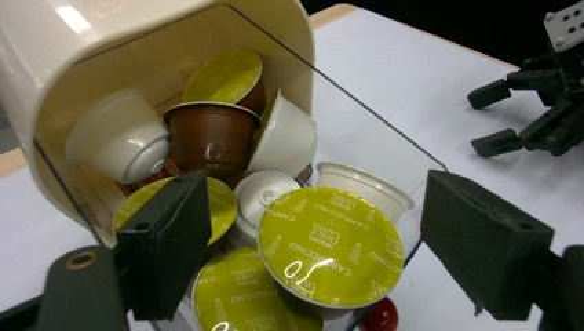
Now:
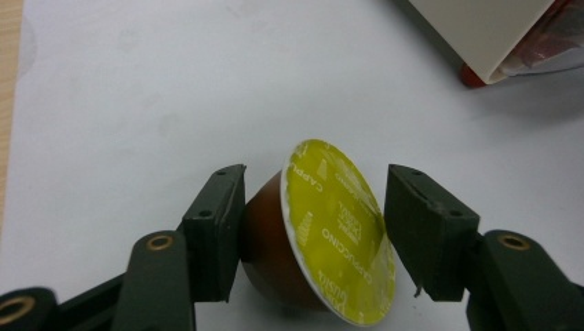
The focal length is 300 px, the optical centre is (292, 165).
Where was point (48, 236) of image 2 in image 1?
out of view
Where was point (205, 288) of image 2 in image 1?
on the gripper
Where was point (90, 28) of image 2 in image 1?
out of view
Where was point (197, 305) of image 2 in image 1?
on the gripper
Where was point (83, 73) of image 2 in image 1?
out of view
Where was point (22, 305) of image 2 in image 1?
on the gripper
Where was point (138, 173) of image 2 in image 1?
out of view
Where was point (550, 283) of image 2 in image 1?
on the gripper
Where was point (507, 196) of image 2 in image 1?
out of view
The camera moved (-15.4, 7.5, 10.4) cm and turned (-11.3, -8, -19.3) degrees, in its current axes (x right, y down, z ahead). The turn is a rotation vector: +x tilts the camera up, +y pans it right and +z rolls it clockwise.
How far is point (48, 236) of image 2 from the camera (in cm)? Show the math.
Same point in image 1: out of view, so can't triangulate
Depth by eye ≈ 11.5 cm
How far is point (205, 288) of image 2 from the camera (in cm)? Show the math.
Same point in image 1: it moves with the camera, so can't triangulate
Depth by eye ≈ 7.2 cm
